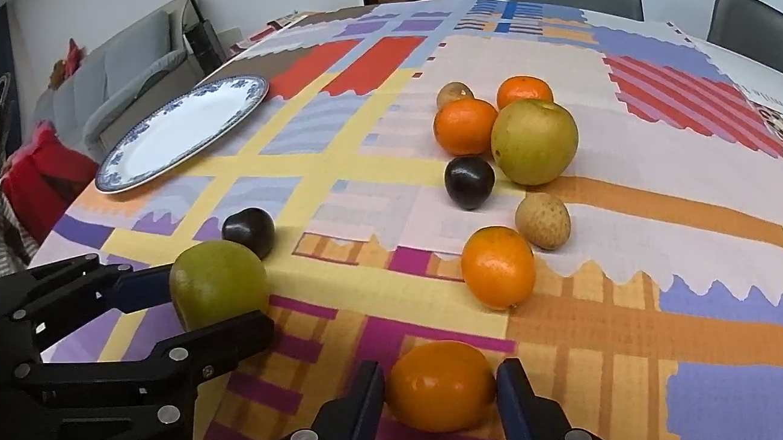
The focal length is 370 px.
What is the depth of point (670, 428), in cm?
11.7
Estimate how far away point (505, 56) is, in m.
0.34
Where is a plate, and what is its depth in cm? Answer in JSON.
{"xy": [181, 128], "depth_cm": 30.9}
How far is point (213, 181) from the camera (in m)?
0.24
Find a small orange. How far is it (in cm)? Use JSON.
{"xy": [519, 87], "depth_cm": 22.1}
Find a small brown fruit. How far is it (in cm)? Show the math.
Pixel: (542, 220)
Edge pixels: (523, 199), (565, 241)
Size in pixels = sqrt((565 - 523)^2 + (241 - 199)^2) = 59 px
Actual size: about 2.7 cm
Depth = focal length * actual size / size in pixels = 370 * 2.7 / 59 = 16.9 cm
